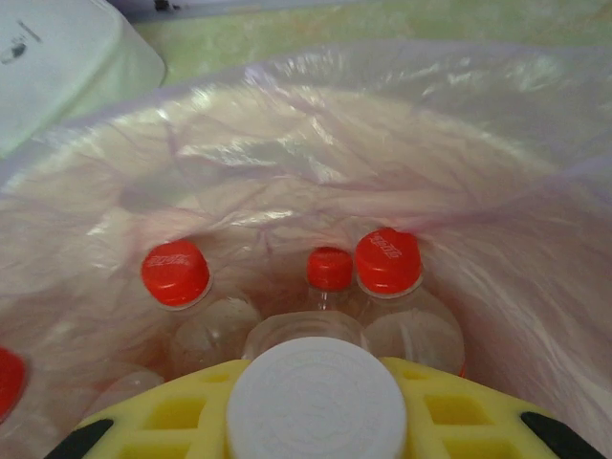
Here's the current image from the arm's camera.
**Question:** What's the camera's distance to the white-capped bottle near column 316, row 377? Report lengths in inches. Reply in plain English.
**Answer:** From where the picture was taken, the white-capped bottle near column 316, row 377 is about 2.8 inches away.

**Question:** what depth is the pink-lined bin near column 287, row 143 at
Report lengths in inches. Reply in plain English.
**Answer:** Along the camera's viewing axis, the pink-lined bin near column 287, row 143 is 4.6 inches out.

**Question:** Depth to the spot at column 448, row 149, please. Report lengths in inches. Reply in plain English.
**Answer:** The spot at column 448, row 149 lies at roughly 3.9 inches from the camera.

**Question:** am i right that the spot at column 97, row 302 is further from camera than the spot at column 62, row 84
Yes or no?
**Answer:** No.

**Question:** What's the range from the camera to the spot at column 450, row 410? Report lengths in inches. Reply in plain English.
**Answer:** The range from the camera to the spot at column 450, row 410 is 2.9 inches.

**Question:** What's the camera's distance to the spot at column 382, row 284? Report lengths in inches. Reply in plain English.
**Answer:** Measured from the camera, the spot at column 382, row 284 is 6.7 inches away.

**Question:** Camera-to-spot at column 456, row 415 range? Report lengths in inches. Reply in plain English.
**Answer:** The z-distance from the camera to the spot at column 456, row 415 is 2.9 inches.

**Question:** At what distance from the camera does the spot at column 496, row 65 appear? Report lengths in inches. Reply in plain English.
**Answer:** The range from the camera to the spot at column 496, row 65 is 3.1 inches.

